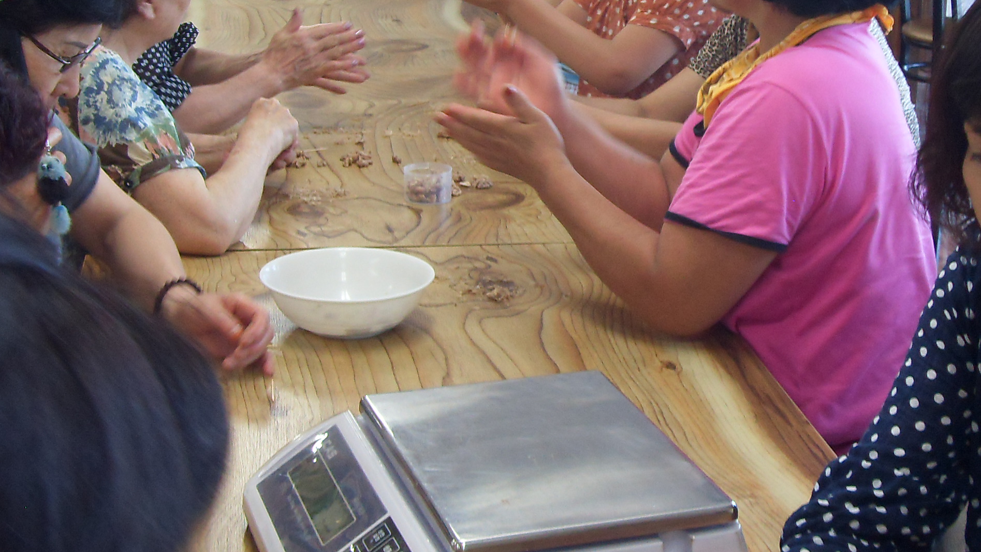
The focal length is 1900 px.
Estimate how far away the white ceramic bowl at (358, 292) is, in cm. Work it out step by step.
Edges: (259, 274), (432, 280)
Real size: about 20.2 cm
Apparent size = sqrt((432 - 259)^2 + (280 - 274)^2) = 173 px
Distance from the camera = focal length * real size / apparent size = 1900 * 20.2 / 173 = 221.8 cm
